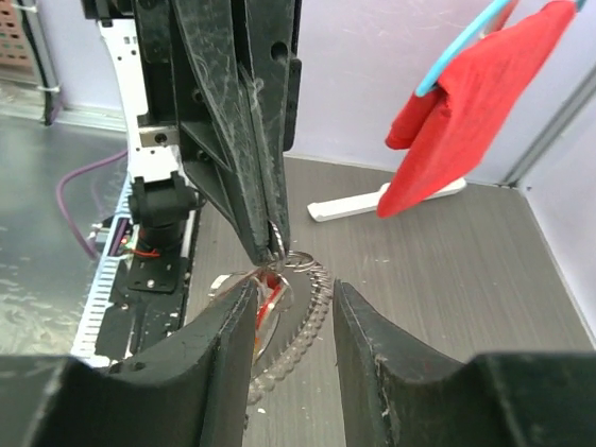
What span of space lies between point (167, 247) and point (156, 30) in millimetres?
515

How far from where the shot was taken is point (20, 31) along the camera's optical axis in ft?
2.33

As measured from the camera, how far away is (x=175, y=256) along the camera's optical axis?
0.66 m

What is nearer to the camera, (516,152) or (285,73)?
(285,73)

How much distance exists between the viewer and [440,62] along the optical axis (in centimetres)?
42.9

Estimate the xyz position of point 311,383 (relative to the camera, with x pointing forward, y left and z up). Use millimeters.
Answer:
(577, -19, -225)

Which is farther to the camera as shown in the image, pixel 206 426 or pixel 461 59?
pixel 461 59

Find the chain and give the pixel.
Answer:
[304, 319]

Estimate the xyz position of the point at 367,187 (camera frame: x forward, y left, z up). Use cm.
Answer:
(86.4, -14.2, 7.4)

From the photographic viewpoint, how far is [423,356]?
7.9 centimetres

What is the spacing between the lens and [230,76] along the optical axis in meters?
0.16

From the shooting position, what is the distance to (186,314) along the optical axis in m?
0.61

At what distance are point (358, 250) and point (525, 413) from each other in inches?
28.59

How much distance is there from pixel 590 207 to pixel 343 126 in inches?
19.87

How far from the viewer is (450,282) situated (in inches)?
29.29

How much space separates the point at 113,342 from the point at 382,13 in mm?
670

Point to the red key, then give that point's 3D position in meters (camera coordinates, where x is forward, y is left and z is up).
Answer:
(272, 295), at (0.160, 0.010, -0.028)

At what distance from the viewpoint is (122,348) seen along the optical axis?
554mm
